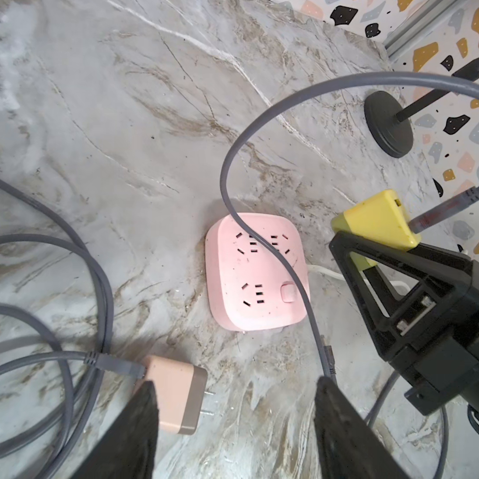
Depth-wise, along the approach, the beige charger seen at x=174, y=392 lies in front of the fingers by 7.0 centimeters.
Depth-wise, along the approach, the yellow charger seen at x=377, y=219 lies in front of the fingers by 12.0 centimeters.
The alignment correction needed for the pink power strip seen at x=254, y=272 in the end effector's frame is 1.7 centimeters to the right and 6.2 centimeters down.
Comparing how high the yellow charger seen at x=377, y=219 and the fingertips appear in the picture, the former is higher.
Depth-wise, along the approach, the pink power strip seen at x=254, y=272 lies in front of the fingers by 15.1 centimeters.
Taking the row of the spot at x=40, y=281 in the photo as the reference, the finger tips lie below it.
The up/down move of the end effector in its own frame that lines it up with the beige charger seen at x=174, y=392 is 9.8 centimeters down.
